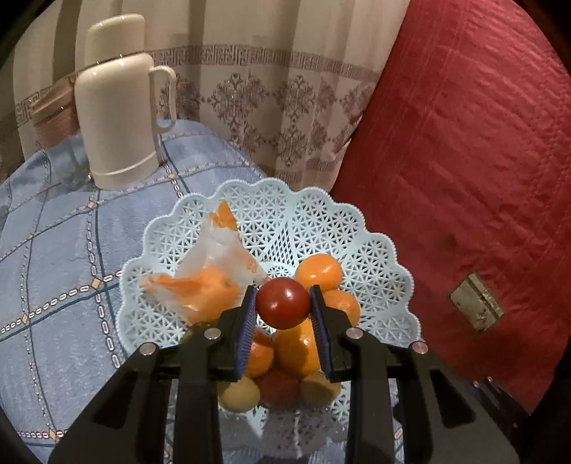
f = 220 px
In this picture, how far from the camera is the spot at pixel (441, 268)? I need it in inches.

The camera is 27.2 inches from the spot at pixel (441, 268).

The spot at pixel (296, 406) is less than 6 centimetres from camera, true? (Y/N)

N

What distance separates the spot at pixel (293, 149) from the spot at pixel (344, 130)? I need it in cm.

Looks like 26.1 centimetres.

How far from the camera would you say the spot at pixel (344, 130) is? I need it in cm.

Estimated at 76.9 centimetres.

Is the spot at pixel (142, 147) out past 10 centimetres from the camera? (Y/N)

Y

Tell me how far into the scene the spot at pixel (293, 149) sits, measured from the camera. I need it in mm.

681 millimetres or so.

